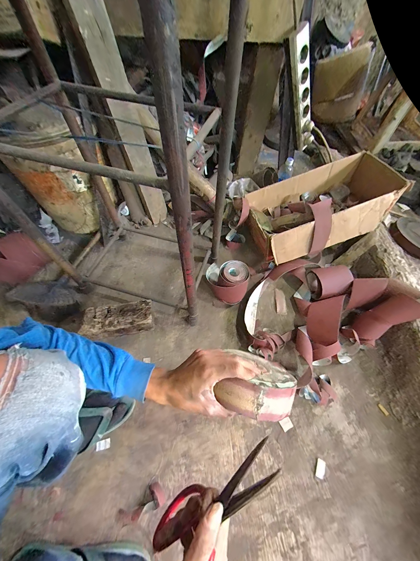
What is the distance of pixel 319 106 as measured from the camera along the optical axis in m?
1.31

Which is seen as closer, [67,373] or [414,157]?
[67,373]

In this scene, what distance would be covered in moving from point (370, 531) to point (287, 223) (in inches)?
30.93

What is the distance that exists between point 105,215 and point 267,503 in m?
0.94

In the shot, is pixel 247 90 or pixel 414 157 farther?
pixel 414 157

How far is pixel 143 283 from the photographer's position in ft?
2.37

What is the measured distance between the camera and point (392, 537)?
421 millimetres

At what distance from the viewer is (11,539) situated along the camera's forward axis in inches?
15.66

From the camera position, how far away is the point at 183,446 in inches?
19.28

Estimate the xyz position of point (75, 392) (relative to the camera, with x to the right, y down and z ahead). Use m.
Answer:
(-0.146, 0.122, 0.222)

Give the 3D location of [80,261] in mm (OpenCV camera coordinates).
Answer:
(-465, -70, 735)

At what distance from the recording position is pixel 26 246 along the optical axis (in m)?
0.67

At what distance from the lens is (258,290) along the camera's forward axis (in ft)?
2.27

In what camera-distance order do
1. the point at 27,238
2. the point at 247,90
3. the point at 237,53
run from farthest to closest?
the point at 247,90 > the point at 27,238 > the point at 237,53

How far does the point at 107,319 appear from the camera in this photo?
566mm

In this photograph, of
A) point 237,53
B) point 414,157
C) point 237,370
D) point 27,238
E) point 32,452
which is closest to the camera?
point 32,452

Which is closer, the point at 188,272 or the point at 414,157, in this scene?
the point at 188,272

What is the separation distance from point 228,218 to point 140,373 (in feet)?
2.21

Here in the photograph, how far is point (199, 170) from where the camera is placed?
2.539 ft

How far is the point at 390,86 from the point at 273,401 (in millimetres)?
2181

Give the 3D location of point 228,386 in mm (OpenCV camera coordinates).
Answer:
(27, 154, 296)

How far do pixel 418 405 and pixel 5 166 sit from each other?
1.28 metres

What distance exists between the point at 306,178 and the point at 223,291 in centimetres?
56.0
